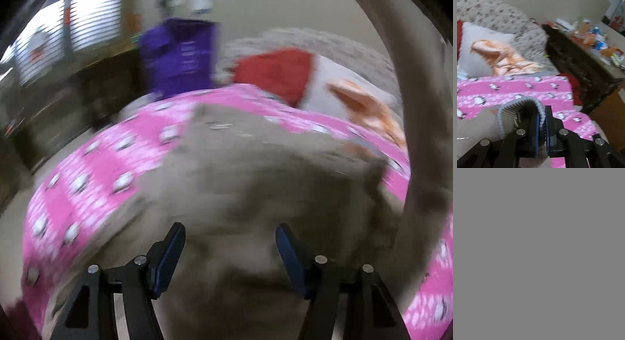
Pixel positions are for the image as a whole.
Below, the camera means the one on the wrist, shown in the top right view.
<question>which is deeper the floral backrest at column 487, row 9 or point column 574, row 74</question>
<answer>Point column 574, row 74.</answer>
<question>How far is the beige garment at column 468, row 133 from me, looking through this camera? Roughly is fine.</question>
<answer>307 millimetres.</answer>
<question>How far does point column 534, row 147 lie from the point of view of this shot? Roughly is fine.</question>
<answer>70 millimetres.</answer>
<question>How far does point column 461, row 96 lie from the point of view of this shot? Roughly is fine.</question>
<answer>415 millimetres.</answer>
<question>Can you tell if point column 506, row 158 is closer to the camera than point column 461, row 82?</question>
<answer>Yes.</answer>
<question>what depth is point column 624, row 27 at
Roughly is fine.</question>
<answer>1411 millimetres.</answer>
<question>How far away from the viewer does point column 545, row 10 sit? Roughly is fine.</question>
<answer>1111 millimetres.</answer>
